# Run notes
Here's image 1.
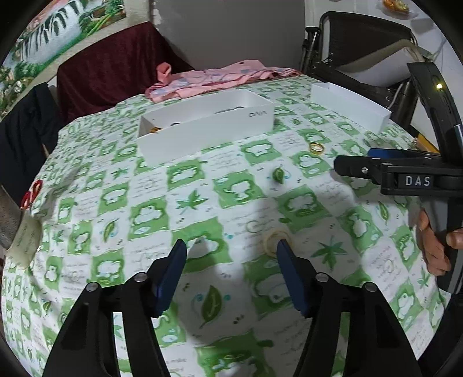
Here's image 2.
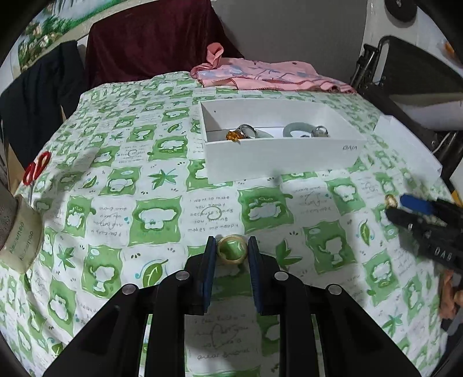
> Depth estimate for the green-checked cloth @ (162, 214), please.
~0.141 meters
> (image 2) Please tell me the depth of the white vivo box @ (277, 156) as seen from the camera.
~0.155 meters
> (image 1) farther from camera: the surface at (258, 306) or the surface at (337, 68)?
the surface at (337, 68)
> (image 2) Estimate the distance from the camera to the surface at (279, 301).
~0.065 meters
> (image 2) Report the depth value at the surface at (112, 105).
~0.310 meters
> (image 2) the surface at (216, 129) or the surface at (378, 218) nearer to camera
the surface at (378, 218)
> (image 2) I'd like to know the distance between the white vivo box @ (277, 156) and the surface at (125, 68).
~0.587 meters
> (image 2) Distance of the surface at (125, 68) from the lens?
~0.383 meters
